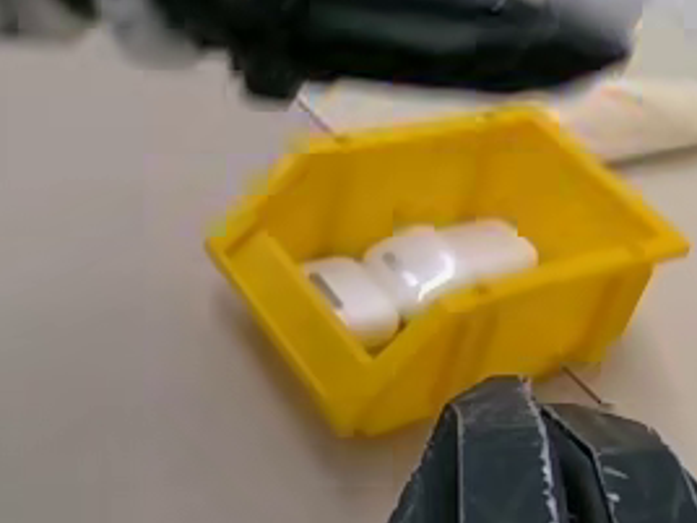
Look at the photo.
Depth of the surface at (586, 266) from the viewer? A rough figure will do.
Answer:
41 cm
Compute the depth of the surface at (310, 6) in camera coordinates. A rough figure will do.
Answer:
25 cm
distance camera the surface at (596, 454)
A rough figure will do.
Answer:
7 cm
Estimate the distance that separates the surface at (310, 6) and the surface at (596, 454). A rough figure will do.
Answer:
20 cm
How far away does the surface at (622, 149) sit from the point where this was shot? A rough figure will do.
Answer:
62 cm
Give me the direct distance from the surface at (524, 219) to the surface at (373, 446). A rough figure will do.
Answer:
16 cm
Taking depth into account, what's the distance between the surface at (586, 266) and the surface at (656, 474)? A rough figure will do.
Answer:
35 cm
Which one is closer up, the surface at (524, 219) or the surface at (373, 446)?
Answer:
the surface at (373, 446)
